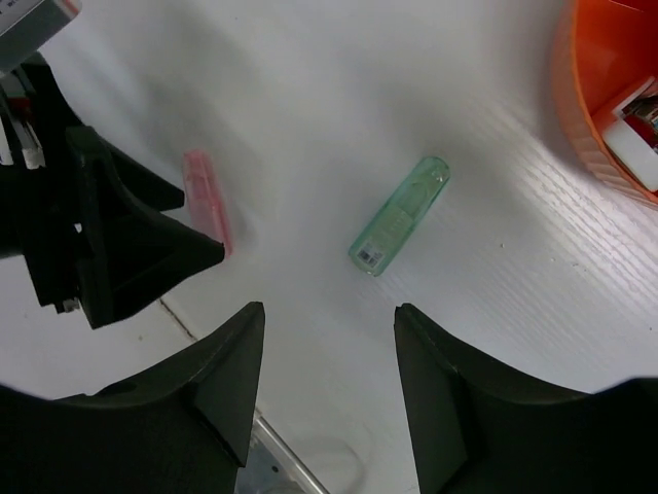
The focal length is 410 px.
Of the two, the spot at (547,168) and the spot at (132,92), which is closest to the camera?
The spot at (547,168) is nearer the lens.

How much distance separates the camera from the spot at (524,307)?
It's roughly 24.5 centimetres from the lens.

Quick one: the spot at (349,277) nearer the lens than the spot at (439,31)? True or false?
false

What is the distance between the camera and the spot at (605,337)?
The spot at (605,337) sits about 23.3 centimetres away.

